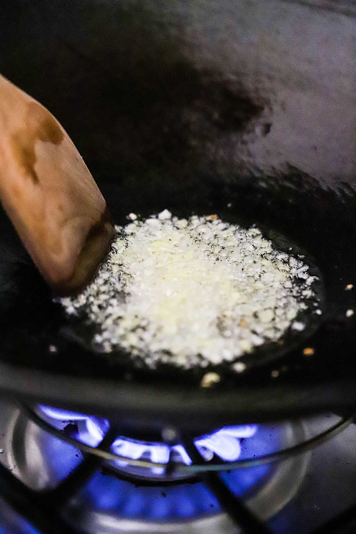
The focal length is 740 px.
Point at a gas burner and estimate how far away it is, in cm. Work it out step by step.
Position in the image: (149, 449)
Opposite edges: (37, 412), (247, 449)
Span in the image = sqrt((247 - 37)**2 + (449 - 412)**2) = 213 px
Physical span ~ 9.6 cm
Depth = focal length * physical span / span in the image = 740 * 9.6 / 213 = 33.4 cm
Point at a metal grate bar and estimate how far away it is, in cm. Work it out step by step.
Position in the image: (77, 476)
Opposite edges: (50, 503), (116, 434)
Span in the image = sqrt((116 - 50)**2 + (503 - 434)**2) = 95 px
Physical span ~ 4.1 cm
Depth = focal length * physical span / span in the image = 740 * 4.1 / 95 = 31.9 cm
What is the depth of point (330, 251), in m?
0.381
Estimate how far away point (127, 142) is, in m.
0.423
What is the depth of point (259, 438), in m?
0.347
